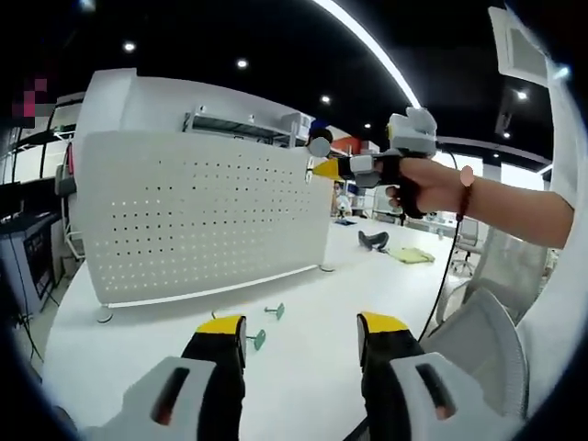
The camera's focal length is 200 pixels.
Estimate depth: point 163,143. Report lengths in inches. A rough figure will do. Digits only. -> 11
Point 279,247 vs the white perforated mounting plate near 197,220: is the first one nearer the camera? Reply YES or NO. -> NO.
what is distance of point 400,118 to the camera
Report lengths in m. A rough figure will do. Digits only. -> 0.21
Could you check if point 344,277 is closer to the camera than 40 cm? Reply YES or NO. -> NO.
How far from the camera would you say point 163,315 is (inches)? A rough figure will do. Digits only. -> 12
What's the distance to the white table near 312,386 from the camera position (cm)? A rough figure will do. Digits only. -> 21
